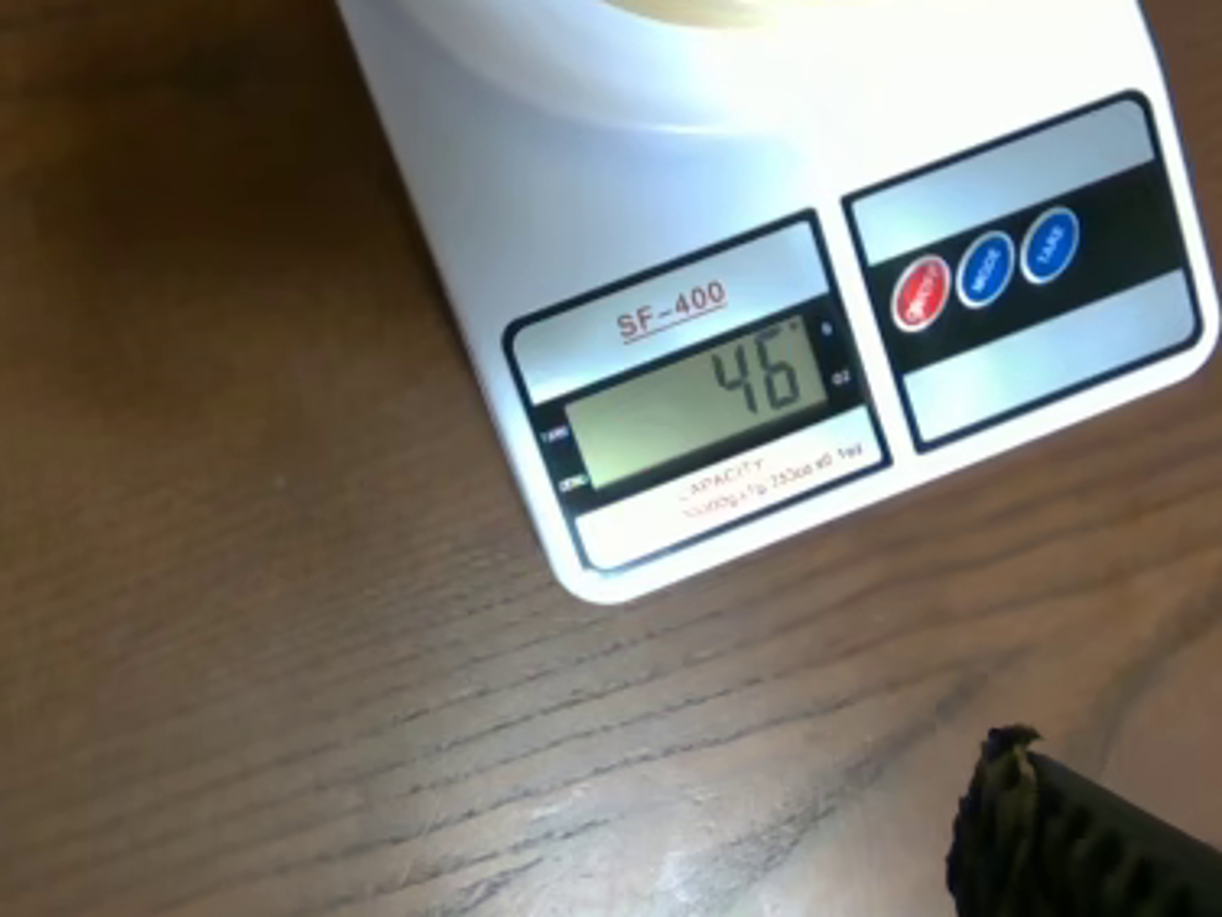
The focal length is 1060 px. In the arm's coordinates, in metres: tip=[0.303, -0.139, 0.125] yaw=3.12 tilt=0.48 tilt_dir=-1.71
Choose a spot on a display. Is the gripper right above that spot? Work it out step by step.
Display: pixel (732, 388)
Spot straight below the gripper: (434, 605)
Offset right in the image ≈ 0.059 m
Offset up in the image ≈ 0.046 m
Image right, in the arm's axes = (cos(yaw), sin(yaw)) = (cos(3.12), sin(3.12)) = (-1.000, 0.022)
Image up, in the arm's axes = (-sin(yaw), cos(yaw)) = (-0.022, -1.000)
Move = offset right × image right + offset up × image up = 0.059 × (-1.000, 0.022) + 0.046 × (-0.022, -1.000) = (-0.060, -0.045) m
Goal = tip + move = (0.303, -0.139) + (-0.060, -0.045) = (0.243, -0.184) m
Distance to move = √((-0.060)² + (-0.045)²) = 0.075 m
Lined up (within 0.02 m)? 0.075 ≥ 0.02, so no
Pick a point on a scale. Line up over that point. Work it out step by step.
Scale: pixel (817, 242)
Spot straight below the gripper: (434, 605)
Offset right in the image ≈ 0.075 m
Offset up in the image ≈ 0.076 m
Image right, in the arm's axes = (cos(yaw), sin(yaw)) = (cos(3.12), sin(3.12)) = (-1.000, 0.022)
Image up, in the arm's axes = (-sin(yaw), cos(yaw)) = (-0.022, -1.000)
Move = offset right × image right + offset up × image up = 0.075 × (-1.000, 0.022) + 0.076 × (-0.022, -1.000) = (-0.077, -0.074) m
Goal = tip + move = (0.303, -0.139) + (-0.077, -0.074) = (0.226, -0.213) m
Distance to move = √((-0.077)² + (-0.074)²) = 0.107 m
Lined up already (within 0.02 m)? 0.107 ≥ 0.02, so no
